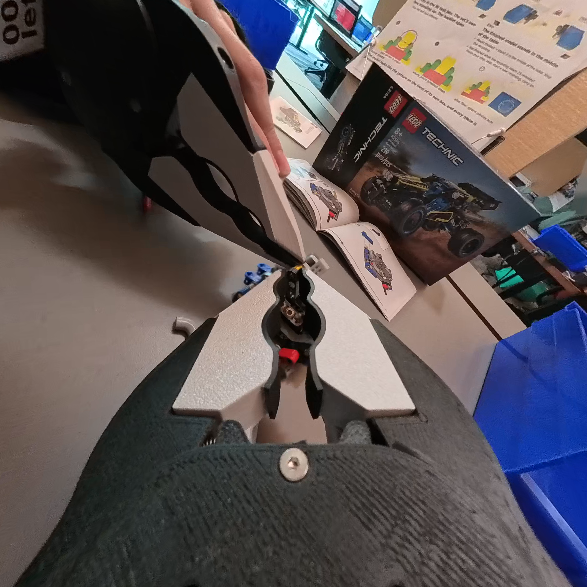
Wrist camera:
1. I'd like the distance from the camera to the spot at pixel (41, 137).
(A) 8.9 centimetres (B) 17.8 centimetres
(B) 17.8 centimetres
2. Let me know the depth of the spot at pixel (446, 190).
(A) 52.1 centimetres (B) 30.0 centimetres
(B) 30.0 centimetres
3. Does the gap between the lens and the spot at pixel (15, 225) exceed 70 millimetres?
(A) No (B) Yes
(B) Yes
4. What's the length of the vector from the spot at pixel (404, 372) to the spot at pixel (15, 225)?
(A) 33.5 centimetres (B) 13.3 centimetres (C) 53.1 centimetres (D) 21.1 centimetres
(D) 21.1 centimetres
